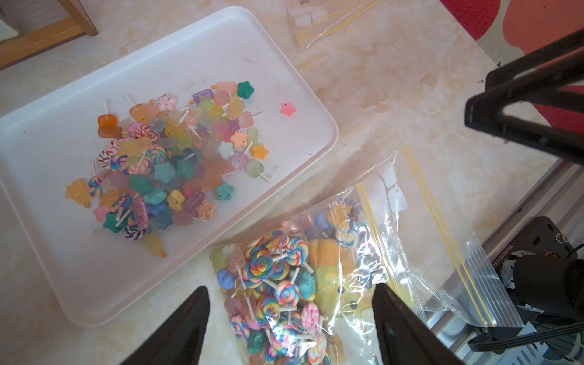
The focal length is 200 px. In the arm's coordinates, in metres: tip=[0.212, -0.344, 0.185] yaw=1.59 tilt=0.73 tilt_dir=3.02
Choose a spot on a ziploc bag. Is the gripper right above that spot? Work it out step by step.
Ziploc bag: at (347, 252)
Going straight down, the gripper lands at: (274, 262)
Error right in the image ≈ 0.078 m
Error up in the image ≈ 0.009 m
Image right, in the arm's axes = (cos(yaw), sin(yaw)) = (cos(1.59), sin(1.59)) = (-0.019, 1.000)
Image up, in the arm's axes = (-sin(yaw), cos(yaw)) = (-1.000, -0.019)
Move = error right × image right + error up × image up = 0.078 × (-0.019, 1.000) + 0.009 × (-1.000, -0.019) = (-0.010, 0.078) m
Goal = tip + move = (0.212, -0.344) + (-0.010, 0.078) = (0.202, -0.266) m
Distance to move = √((-0.010)² + 0.078²) = 0.079 m
Lined up (within 0.02 m)? 0.079 ≥ 0.02, so no
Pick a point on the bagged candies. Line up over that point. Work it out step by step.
Bagged candies: at (272, 269)
Going straight down, the gripper lands at: (274, 262)
Error right in the image ≈ -0.002 m
Error up in the image ≈ -0.006 m
Image right, in the arm's axes = (cos(yaw), sin(yaw)) = (cos(1.59), sin(1.59)) = (-0.019, 1.000)
Image up, in the arm's axes = (-sin(yaw), cos(yaw)) = (-1.000, -0.019)
Move = error right × image right + error up × image up = -0.002 × (-0.019, 1.000) + (-0.006) × (-1.000, -0.019) = (0.006, -0.002) m
Goal = tip + move = (0.212, -0.344) + (0.006, -0.002) = (0.218, -0.346) m
Distance to move = √(0.006² + (-0.002)²) = 0.006 m
Lined up already (within 0.02 m)? 0.006 < 0.02, so yes
